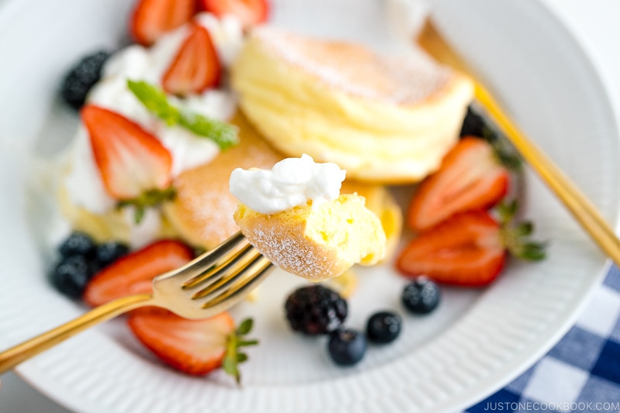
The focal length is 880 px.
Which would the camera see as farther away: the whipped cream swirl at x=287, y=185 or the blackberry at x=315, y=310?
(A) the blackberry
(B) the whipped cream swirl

(A)

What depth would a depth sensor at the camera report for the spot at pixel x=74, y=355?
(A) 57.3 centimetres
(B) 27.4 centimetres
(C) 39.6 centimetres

(B)

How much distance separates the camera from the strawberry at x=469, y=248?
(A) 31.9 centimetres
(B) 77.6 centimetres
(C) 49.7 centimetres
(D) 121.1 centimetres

(A)

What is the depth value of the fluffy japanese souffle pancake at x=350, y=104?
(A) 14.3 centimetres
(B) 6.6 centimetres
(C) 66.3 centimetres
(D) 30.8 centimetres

(D)

